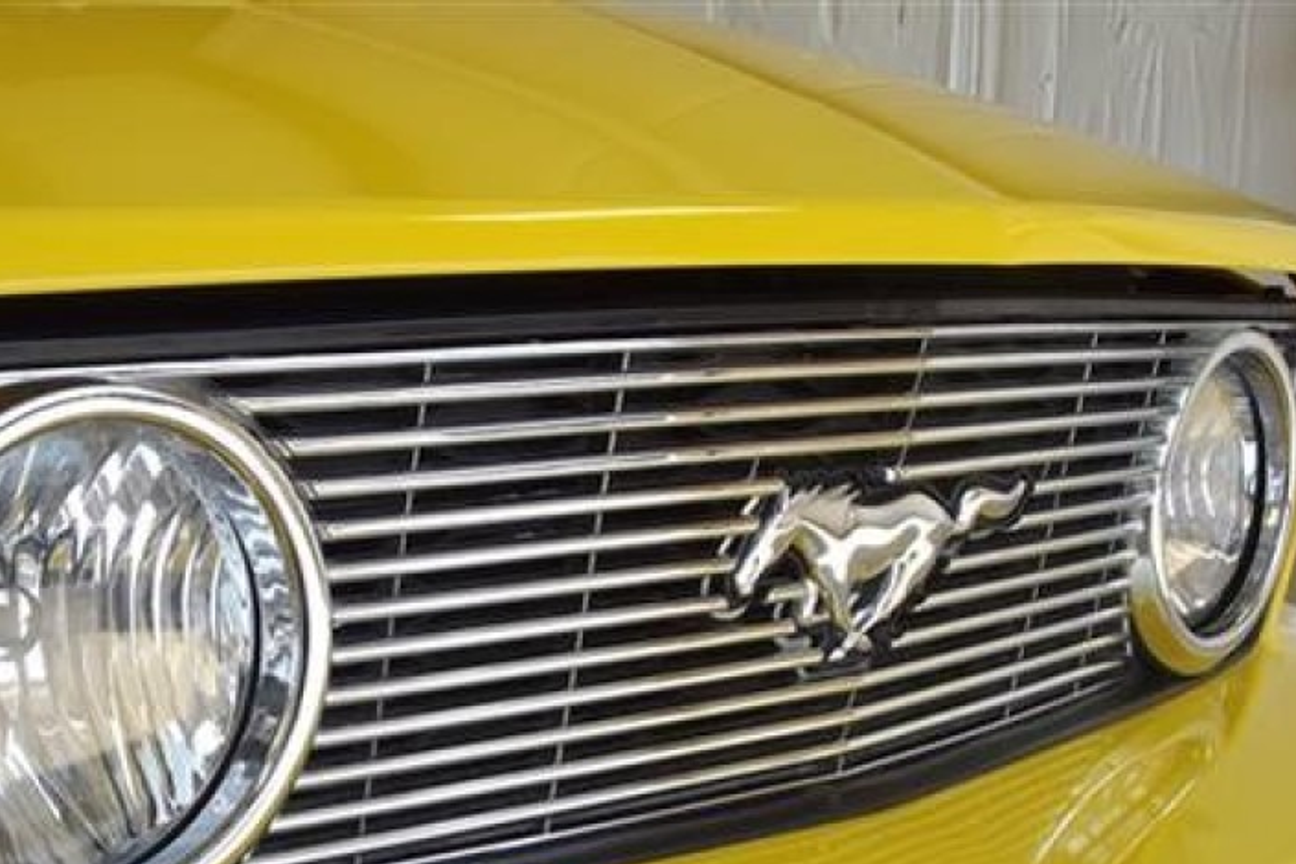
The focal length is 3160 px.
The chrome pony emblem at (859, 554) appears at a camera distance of one hundred twenty centimetres.
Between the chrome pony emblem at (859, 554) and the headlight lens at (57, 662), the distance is thirty-three centimetres.
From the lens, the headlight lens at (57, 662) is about one hundred four centimetres away.
